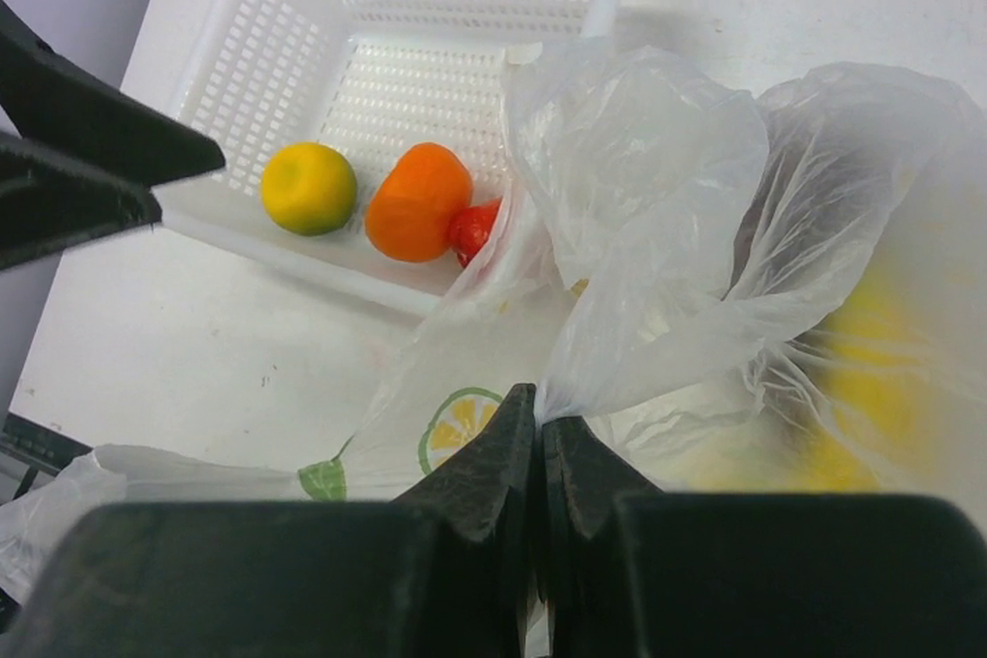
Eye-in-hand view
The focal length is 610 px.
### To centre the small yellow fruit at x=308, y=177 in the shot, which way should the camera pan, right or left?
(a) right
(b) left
(b)

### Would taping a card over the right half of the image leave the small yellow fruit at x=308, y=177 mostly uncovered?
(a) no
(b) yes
(b)

